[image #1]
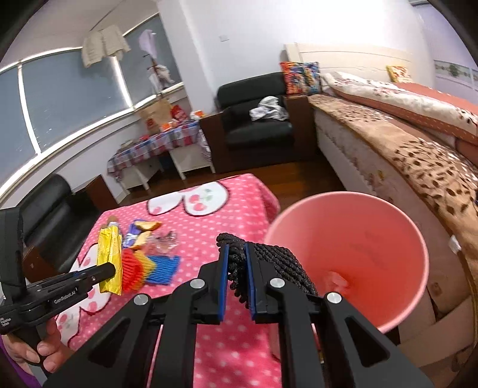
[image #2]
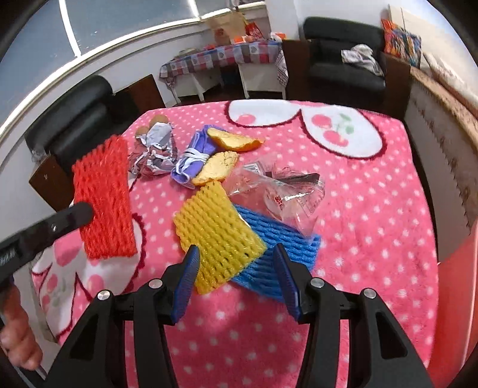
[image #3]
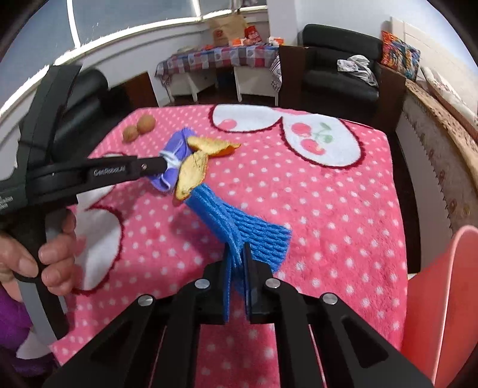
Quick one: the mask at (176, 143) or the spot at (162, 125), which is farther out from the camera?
the spot at (162, 125)

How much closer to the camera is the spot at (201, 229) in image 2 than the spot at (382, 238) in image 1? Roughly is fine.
9cm

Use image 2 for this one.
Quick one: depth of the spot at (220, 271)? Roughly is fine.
12cm

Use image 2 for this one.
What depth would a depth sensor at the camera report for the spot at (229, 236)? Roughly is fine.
13cm

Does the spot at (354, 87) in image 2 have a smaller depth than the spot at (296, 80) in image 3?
yep

